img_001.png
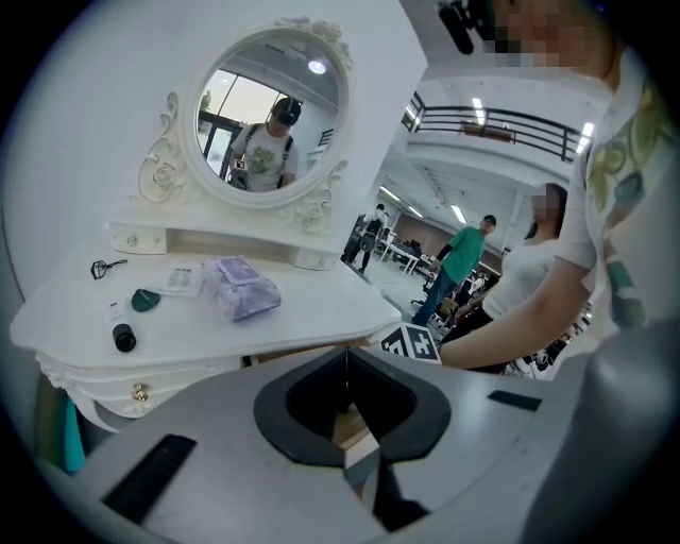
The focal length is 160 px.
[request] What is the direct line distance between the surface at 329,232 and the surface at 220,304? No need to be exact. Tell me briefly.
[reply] Best guess: 52 cm.
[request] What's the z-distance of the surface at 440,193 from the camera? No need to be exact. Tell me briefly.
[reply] 350 cm from the camera.
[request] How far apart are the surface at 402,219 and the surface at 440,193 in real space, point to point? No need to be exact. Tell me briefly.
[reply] My estimate is 145 cm.
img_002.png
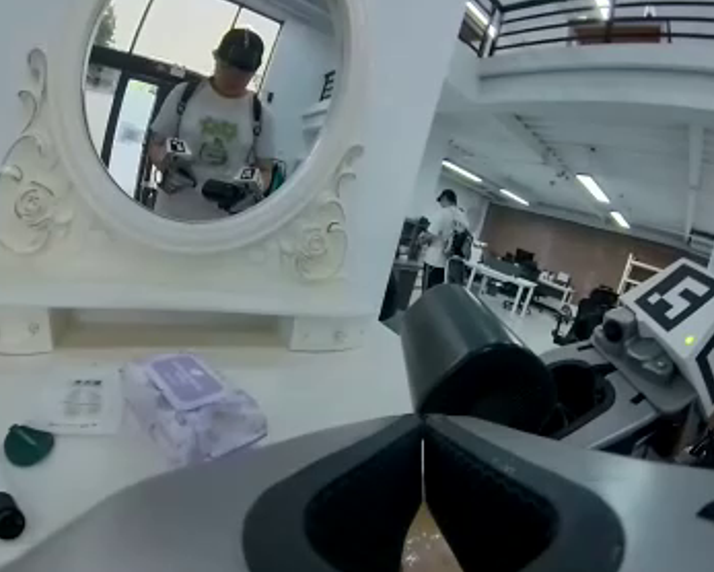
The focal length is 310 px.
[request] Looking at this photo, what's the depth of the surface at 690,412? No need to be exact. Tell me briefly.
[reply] Approximately 12 cm.
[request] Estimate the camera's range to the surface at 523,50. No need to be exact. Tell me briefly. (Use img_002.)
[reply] It's roughly 219 cm from the lens.
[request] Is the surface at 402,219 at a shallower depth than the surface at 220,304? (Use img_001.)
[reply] No.
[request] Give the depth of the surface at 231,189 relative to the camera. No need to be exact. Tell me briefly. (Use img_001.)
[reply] Maybe 39 cm.
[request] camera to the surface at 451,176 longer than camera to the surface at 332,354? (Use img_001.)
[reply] Yes.
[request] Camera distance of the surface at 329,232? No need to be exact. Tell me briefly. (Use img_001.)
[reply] Roughly 69 cm.
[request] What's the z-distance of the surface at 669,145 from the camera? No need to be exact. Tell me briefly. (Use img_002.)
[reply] 194 cm.
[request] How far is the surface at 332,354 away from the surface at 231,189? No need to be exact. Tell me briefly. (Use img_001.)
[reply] Around 53 cm.
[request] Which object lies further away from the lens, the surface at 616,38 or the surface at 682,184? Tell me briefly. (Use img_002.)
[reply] The surface at 682,184 lies farther out.
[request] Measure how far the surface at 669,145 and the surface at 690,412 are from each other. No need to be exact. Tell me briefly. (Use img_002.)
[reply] 370 cm or so.
